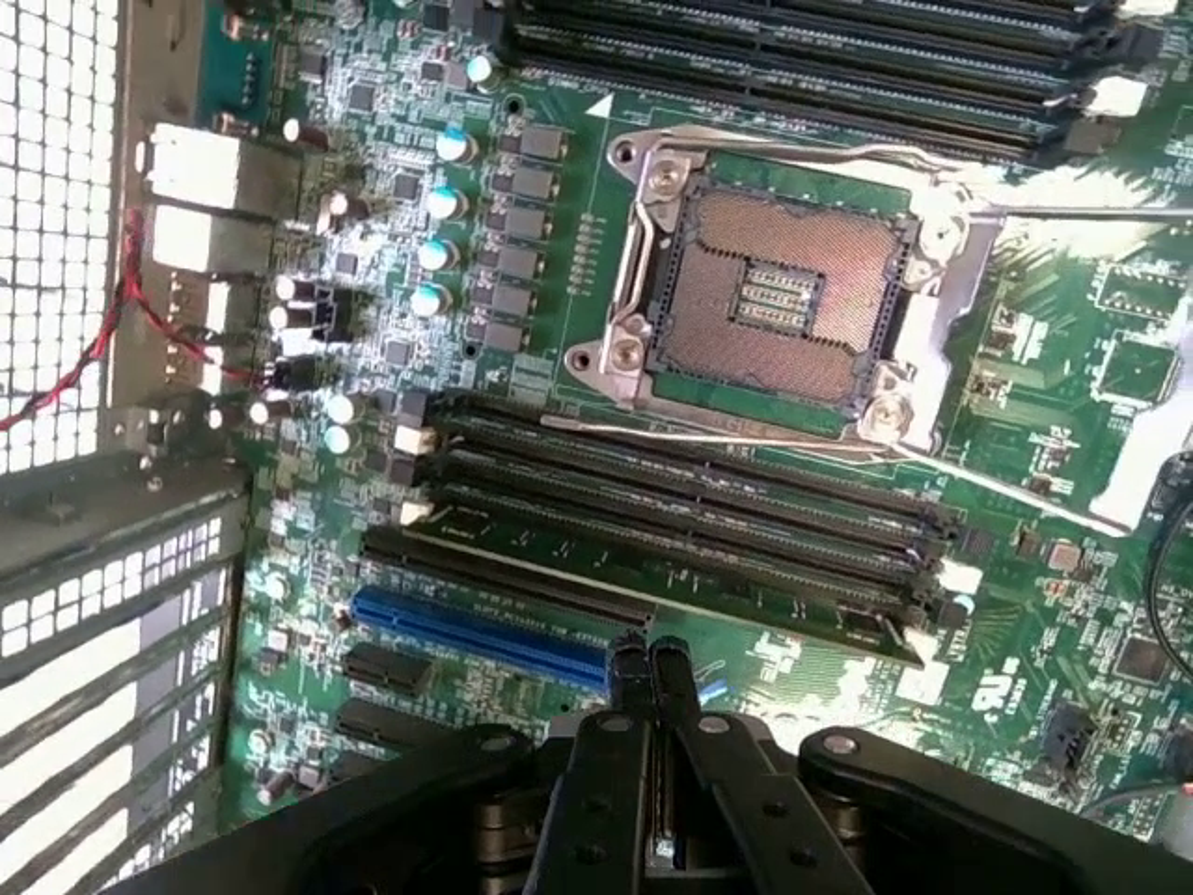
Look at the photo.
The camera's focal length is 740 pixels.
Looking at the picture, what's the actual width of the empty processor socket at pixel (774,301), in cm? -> Around 5.6 centimeters, I'd say.
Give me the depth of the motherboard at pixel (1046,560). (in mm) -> Its depth is about 195 millimeters.
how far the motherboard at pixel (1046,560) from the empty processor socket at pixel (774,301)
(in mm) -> 101 millimeters or so.
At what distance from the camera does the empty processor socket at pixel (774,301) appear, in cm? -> About 19.3 centimeters.
